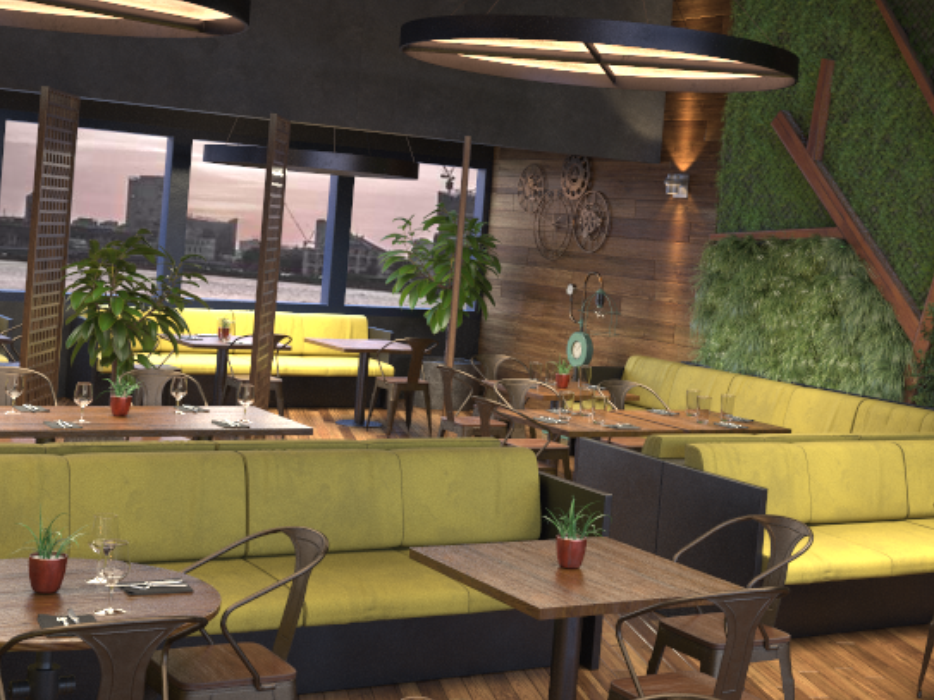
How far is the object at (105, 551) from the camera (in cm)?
482.2
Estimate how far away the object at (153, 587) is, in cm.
477.1
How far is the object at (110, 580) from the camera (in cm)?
446.6
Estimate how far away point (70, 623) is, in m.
4.295
